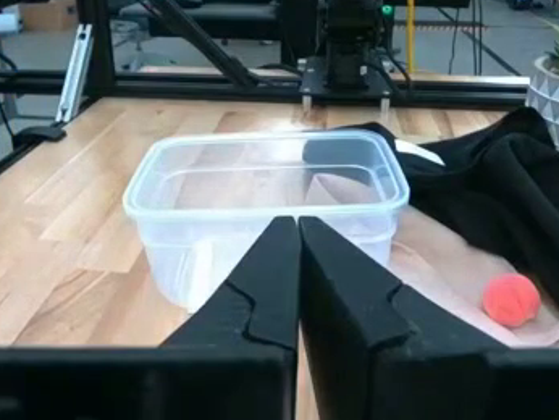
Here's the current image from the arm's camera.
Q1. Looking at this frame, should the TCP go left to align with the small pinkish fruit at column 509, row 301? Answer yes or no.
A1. no

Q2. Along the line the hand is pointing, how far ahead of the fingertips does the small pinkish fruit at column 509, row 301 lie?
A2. approx. 18.2 cm

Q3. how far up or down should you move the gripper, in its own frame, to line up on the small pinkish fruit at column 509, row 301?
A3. 15.4 cm down

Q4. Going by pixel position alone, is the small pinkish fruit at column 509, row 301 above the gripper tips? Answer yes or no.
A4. no

